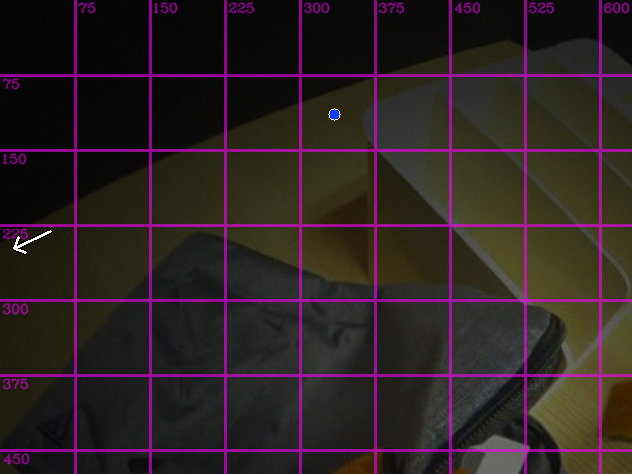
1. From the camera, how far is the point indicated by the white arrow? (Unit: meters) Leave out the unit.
0.55
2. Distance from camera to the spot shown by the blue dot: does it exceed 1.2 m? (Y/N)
N
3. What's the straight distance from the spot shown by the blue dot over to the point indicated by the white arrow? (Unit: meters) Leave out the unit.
0.49
